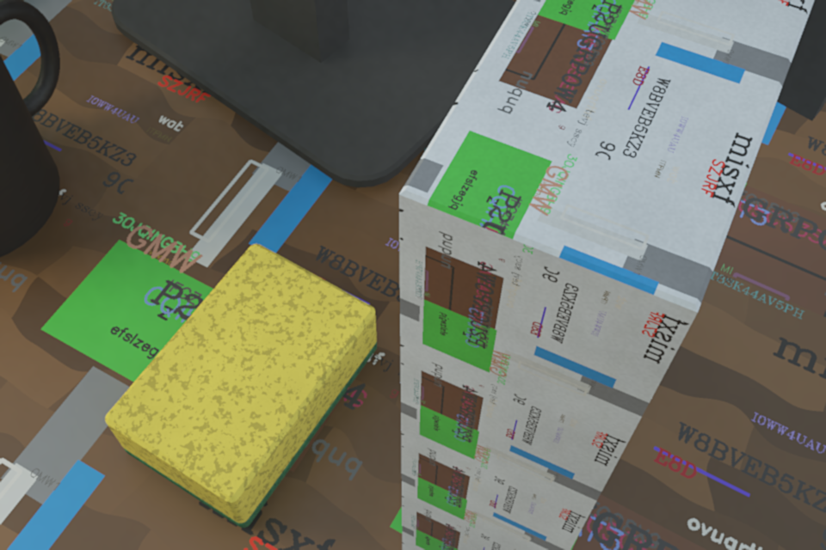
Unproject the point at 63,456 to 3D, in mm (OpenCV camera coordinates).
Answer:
(-161, 84, 438)

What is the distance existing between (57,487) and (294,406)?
118 millimetres

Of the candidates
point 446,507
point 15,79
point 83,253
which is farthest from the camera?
point 15,79

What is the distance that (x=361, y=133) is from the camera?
1.728 ft

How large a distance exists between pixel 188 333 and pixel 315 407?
0.07 m

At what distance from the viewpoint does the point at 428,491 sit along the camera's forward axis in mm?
284

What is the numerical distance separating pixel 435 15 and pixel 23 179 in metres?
0.26

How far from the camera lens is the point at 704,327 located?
476mm

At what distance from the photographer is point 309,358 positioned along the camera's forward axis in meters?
0.42

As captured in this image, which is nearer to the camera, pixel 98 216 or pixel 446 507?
pixel 446 507

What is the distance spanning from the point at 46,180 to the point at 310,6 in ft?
0.55

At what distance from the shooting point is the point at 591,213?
160 mm

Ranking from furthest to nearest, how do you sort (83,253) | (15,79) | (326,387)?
(15,79), (83,253), (326,387)

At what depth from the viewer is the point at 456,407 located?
22.5 cm

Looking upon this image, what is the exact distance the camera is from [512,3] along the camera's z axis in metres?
0.58

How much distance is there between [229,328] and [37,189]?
0.467ft

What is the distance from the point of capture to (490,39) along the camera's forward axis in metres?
0.56

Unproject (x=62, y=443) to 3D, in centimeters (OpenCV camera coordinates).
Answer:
(-16.2, 7.8, 44.2)

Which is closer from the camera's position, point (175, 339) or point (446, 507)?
point (446, 507)

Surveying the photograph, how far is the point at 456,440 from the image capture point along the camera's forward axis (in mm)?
241

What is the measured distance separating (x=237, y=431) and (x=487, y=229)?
0.27m

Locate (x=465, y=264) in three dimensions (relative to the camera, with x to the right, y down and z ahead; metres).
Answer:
(0.009, -0.002, 0.172)

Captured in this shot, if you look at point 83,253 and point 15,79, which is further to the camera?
point 15,79
